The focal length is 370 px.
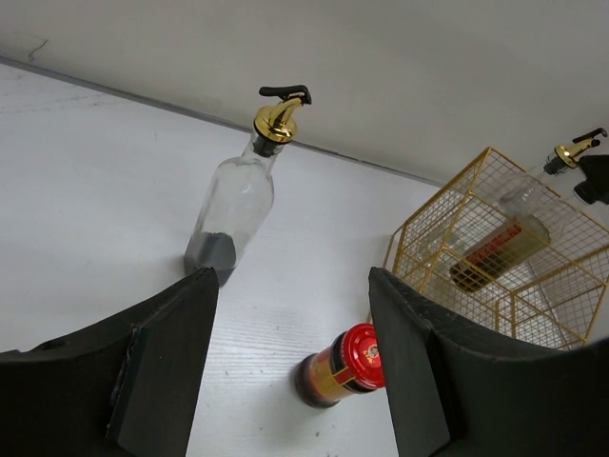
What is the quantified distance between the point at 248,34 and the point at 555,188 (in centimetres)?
49.0

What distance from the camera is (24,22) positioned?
0.502 metres

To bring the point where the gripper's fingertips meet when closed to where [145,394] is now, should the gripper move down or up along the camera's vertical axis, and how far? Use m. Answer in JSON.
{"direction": "down", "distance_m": 0.020}

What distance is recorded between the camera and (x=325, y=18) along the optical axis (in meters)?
0.544

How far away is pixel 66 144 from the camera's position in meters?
0.497

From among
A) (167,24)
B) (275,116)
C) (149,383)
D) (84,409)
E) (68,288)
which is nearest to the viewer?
(84,409)

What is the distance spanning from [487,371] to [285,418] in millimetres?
432

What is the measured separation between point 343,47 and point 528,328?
2.029 feet

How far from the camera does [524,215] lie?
0.533m

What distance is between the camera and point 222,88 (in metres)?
0.617

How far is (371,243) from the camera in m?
0.661

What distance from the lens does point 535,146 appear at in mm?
834

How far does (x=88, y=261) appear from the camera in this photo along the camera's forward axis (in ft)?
1.411

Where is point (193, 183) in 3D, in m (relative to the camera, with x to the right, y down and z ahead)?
(-0.170, -0.076, 0.556)

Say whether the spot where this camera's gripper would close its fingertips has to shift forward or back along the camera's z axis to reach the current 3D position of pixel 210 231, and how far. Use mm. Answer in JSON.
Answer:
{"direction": "forward", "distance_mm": 239}

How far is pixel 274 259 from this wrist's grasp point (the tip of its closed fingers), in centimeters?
40.3

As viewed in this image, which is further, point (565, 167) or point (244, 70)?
point (244, 70)

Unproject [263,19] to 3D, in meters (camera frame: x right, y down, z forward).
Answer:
(-0.064, -0.310, 0.535)

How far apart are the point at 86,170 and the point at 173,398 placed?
1.582 ft

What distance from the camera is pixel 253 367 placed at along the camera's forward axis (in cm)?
45.0

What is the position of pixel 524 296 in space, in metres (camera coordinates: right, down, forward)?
(0.456, 0.131, 0.773)

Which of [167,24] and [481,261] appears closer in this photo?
[167,24]

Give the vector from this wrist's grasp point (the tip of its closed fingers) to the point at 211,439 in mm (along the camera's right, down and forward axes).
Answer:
(-95, 201, 241)

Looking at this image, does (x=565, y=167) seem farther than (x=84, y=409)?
Yes

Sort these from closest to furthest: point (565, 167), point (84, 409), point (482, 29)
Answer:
1. point (84, 409)
2. point (565, 167)
3. point (482, 29)

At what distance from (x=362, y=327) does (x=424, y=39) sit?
473mm

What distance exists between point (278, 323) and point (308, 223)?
7.39 inches
